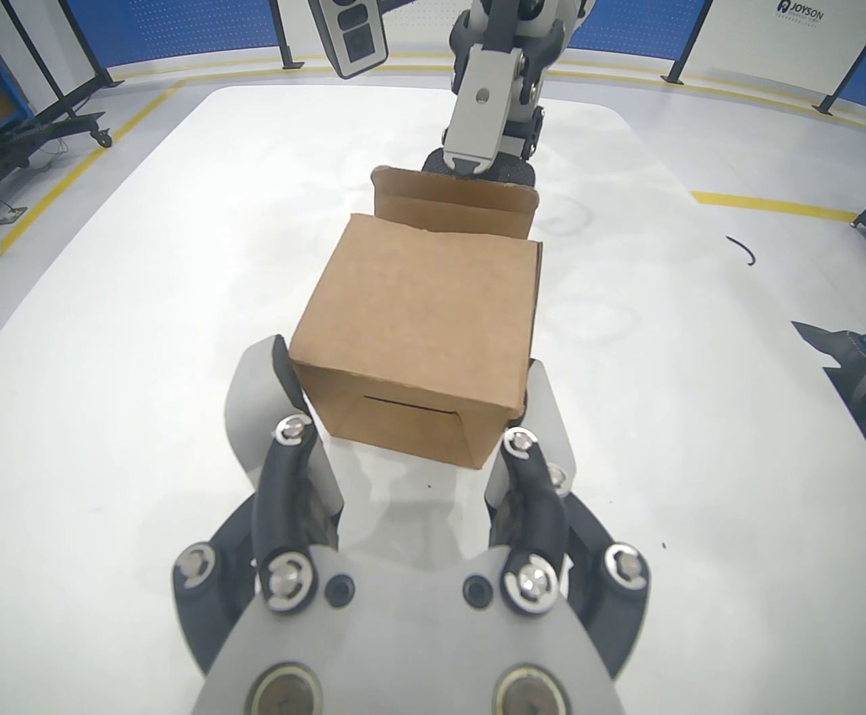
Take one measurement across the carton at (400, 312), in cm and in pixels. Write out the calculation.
Physical span ≈ 8.0 cm
Edge pixels: (310, 300), (531, 331)
Span in the image = √((531 - 310)² + (331 - 300)²) = 223 px
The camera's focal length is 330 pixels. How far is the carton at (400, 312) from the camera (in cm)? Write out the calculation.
Depth = focal length × physical span / span in the image = 330 × 8.0 / 223 = 11.8 cm
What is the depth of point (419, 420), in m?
0.122
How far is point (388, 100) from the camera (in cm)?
43.0
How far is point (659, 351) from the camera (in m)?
0.212
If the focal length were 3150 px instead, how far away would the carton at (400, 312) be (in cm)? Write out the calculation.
Depth = focal length × physical span / span in the image = 3150 × 8.0 / 223 = 113.0 cm
